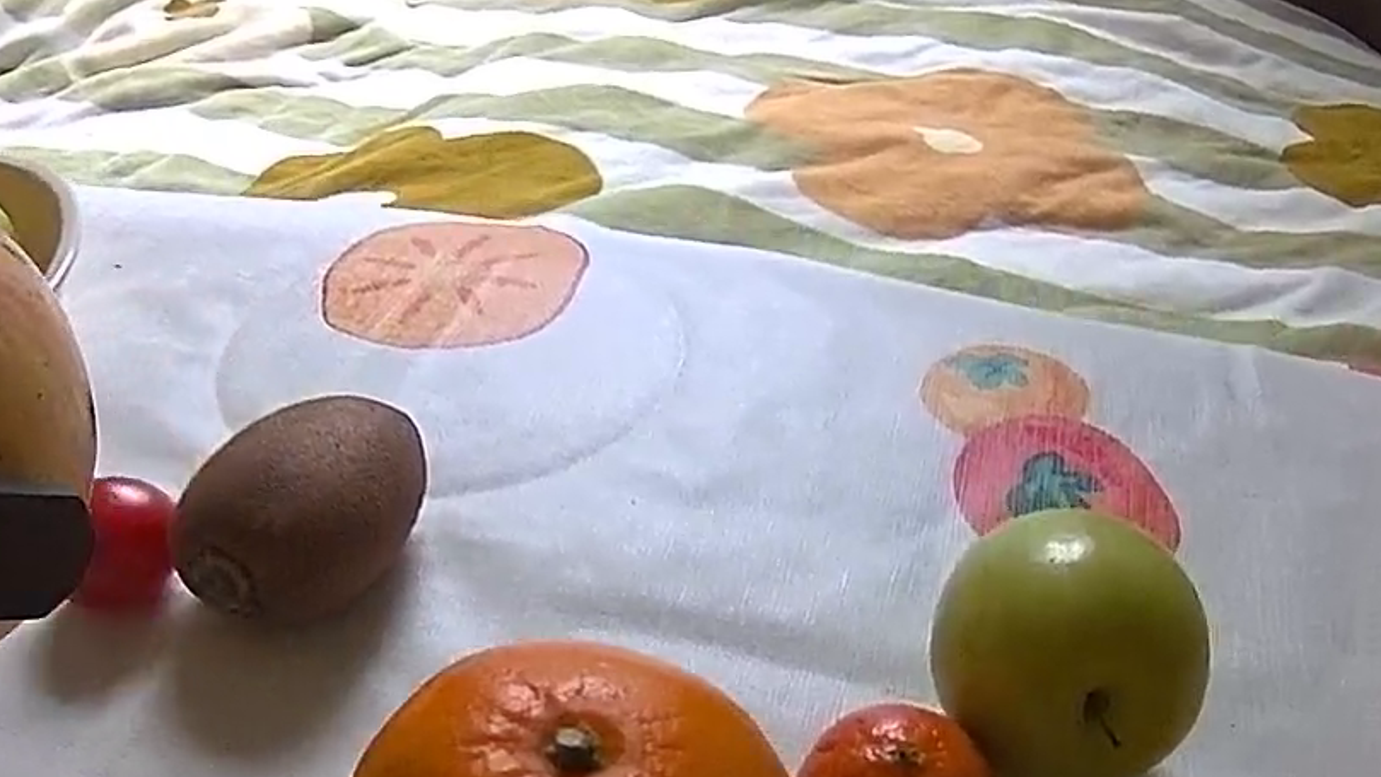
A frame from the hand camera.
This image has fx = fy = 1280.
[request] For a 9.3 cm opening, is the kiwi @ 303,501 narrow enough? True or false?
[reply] True.
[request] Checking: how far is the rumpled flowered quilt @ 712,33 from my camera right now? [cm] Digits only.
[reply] 100.7
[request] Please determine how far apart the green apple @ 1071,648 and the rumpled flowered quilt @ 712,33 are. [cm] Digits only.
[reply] 90.6
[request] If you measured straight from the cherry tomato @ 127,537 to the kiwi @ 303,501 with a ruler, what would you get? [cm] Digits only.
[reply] 4.6
